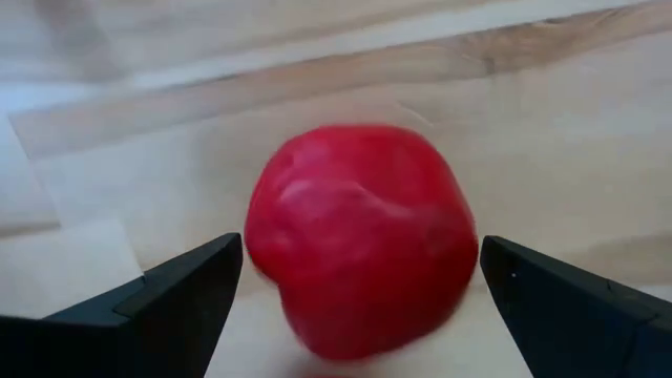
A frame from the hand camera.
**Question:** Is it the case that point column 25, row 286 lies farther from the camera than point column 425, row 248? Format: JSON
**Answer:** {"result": true}

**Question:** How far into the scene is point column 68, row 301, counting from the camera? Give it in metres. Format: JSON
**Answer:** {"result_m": 0.144}

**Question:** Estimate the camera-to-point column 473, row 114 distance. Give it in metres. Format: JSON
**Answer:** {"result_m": 0.127}

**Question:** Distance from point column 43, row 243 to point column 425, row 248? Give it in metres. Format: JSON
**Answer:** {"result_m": 0.148}

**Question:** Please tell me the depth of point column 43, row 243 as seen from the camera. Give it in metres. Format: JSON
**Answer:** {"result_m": 0.134}

